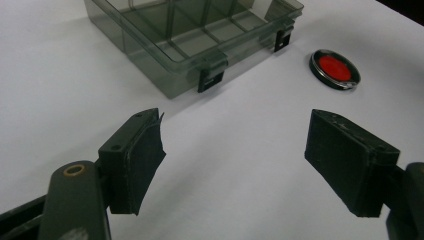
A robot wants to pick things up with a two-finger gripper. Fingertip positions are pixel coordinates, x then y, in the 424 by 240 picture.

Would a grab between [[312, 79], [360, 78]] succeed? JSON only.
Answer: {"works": true}

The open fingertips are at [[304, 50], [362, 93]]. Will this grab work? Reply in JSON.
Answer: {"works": true}

